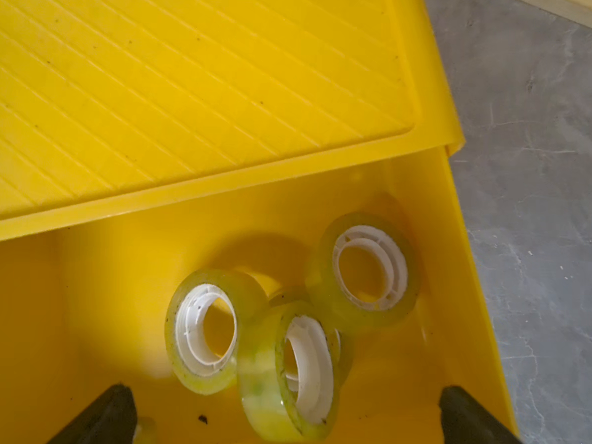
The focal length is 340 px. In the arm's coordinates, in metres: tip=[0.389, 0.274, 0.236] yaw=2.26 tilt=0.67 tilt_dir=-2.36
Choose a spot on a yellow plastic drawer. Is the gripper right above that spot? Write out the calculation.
Yellow plastic drawer: at (154, 57)
Spot straight below the gripper: (285, 384)
Error right in the image ≈ -0.044 m
Error up in the image ≈ 0.101 m
Image right, in the arm's axes = (cos(yaw), sin(yaw)) = (cos(2.26), sin(2.26)) = (-0.636, 0.772)
Image up, in the arm's axes = (-sin(yaw), cos(yaw)) = (-0.772, -0.636)
Move = error right × image right + error up × image up = -0.044 × (-0.636, 0.772) + 0.101 × (-0.772, -0.636) = (-0.050, -0.098) m
New position = tip + move = (0.389, 0.274) + (-0.050, -0.098) = (0.339, 0.176) m
Distance to move = √((-0.050)² + (-0.098)²) = 0.110 m
Lined up (within 0.02 m)? 0.110 ≥ 0.02, so no
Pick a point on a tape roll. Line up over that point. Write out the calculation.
Tape roll: at (204, 370)
Spot straight below the gripper: (285, 384)
Error right in the image ≈ -0.034 m
Error up in the image ≈ -0.002 m
Image right, in the arm's axes = (cos(yaw), sin(yaw)) = (cos(2.26), sin(2.26)) = (-0.636, 0.772)
Image up, in the arm's axes = (-sin(yaw), cos(yaw)) = (-0.772, -0.636)
Move = error right × image right + error up × image up = -0.034 × (-0.636, 0.772) + (-0.002) × (-0.772, -0.636) = (0.023, -0.025) m
New position = tip + move = (0.389, 0.274) + (0.023, -0.025) = (0.412, 0.249) m
Distance to move = √(0.023² + (-0.025)²) = 0.034 m
Lined up before the move (within 0.02 m)? 0.034 ≥ 0.02, so no
